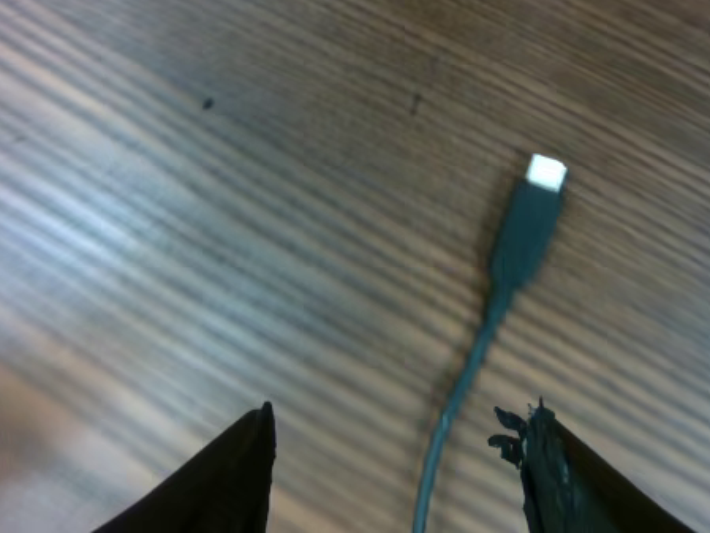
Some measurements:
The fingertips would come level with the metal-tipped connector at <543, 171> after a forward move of 4.7 cm.
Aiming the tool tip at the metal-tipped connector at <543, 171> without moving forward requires 3.4 cm to the right and 3.7 cm up.
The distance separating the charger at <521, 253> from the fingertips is 5.5 cm.
